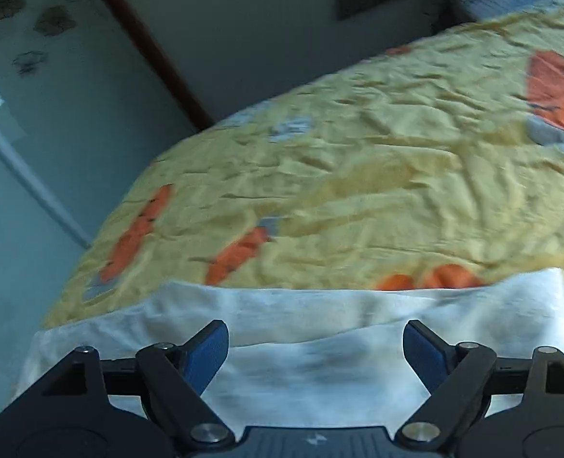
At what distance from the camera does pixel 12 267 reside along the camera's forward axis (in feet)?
2.36

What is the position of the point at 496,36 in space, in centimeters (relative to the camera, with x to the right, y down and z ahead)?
(28.3, -26.8, 37.7)

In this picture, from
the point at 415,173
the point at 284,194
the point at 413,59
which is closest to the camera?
the point at 415,173

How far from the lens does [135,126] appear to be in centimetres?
123.1

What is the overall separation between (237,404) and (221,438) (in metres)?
0.14

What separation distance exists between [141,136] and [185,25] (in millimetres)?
481

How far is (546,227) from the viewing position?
0.17 m

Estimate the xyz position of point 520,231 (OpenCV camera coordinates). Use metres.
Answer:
(0.141, 0.000, 0.182)

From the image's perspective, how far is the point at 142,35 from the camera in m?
1.26

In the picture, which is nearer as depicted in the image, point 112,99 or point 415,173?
point 415,173

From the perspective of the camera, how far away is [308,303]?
212mm

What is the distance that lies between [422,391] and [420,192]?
0.521ft

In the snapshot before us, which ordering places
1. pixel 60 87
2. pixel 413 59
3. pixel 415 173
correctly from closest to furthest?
pixel 415 173, pixel 413 59, pixel 60 87

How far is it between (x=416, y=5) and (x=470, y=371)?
1.25 metres

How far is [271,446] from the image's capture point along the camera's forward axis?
0.172ft

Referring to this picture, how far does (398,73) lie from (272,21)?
940 mm

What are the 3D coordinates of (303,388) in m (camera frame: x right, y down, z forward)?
(0.010, 0.080, 0.168)

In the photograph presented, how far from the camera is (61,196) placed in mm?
900

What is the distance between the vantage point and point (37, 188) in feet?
2.68

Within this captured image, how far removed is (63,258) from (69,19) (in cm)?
89.2

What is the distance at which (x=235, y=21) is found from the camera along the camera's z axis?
3.935 ft

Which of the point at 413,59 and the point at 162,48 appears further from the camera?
the point at 162,48

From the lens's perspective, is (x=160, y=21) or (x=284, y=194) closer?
(x=284, y=194)
